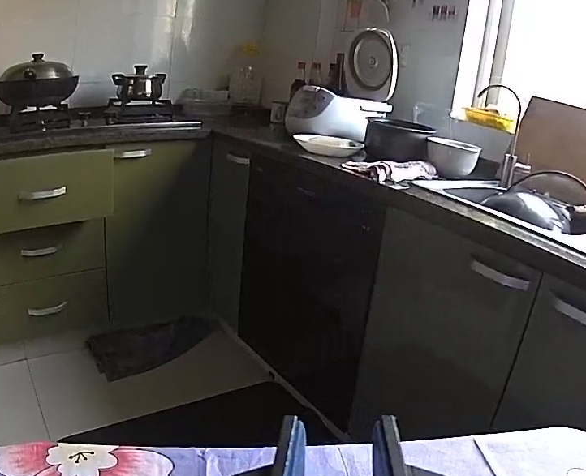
The depth of the spot at pixel [354, 49] exceeds that of the spot at pixel [365, 280] by 0.50 m.
Seen from the camera, the spot at pixel [325, 57] lies at a depth of 2.00 m.
The real-world distance between the spot at pixel [354, 49] and the spot at pixel [8, 178] is approximately 1.21 m.
Looking through the camera, the spot at pixel [105, 429] is about 1.34 m away.
